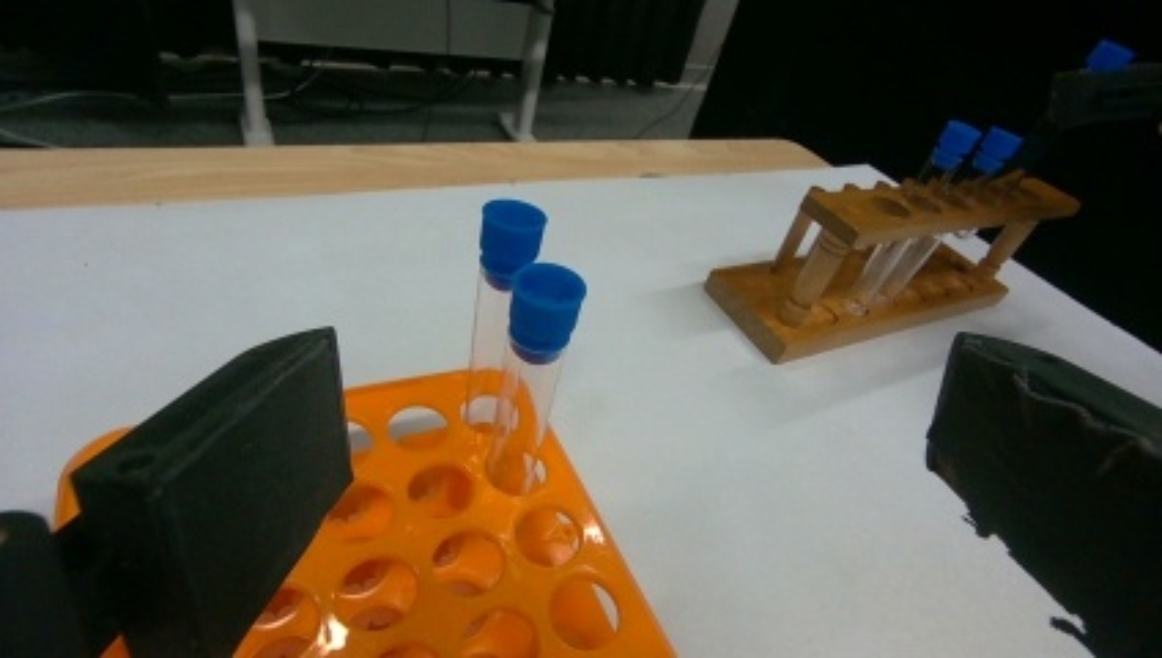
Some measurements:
how far is the blue-capped test tube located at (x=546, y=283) from the camera along each axis (x right, y down, z forward)? give three numbers in cm.
-0.8, -1.1, 13.6
